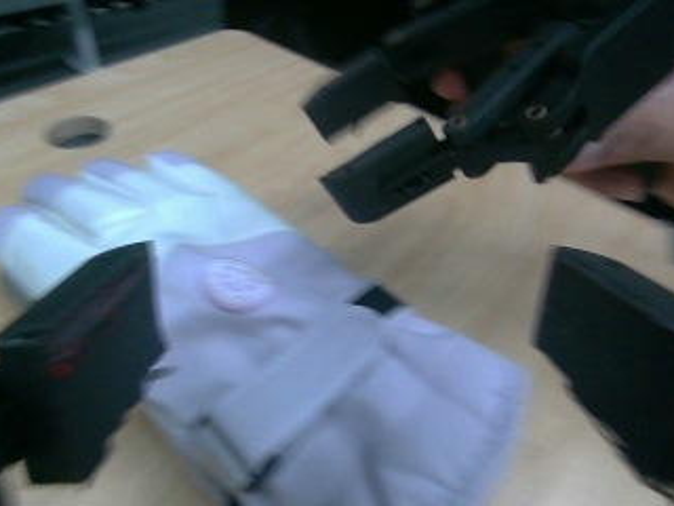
**Question:** What distance is the glove at (281,348) from the camera at (centimetres)? Number only.
**Answer:** 17.0

**Question:** What's the distance from my viewpoint to the spot at (586,74) (centimetres)? Number only.
**Answer:** 13.1

**Question:** how far the glove at (281,348) from the spot at (367,213)
Answer in centimetres. Number only.
**Answer:** 5.9

**Question:** Which one is farther, camera-wise: the spot at (249,36) or the spot at (405,180)?
**Answer:** spot at (249,36)

**Question:** Could you figure out which of the spot at (540,266) and the spot at (493,53) is farther away?
**Answer:** spot at (540,266)

**Question:** Judging from the image, how far is the spot at (344,169) from the spot at (493,53) (centimetres)? Number only.
**Answer:** 8.6

**Question:** Are the camera and the spot at (344,169) separated by more than 8 centimetres? True or false?
**Answer:** true

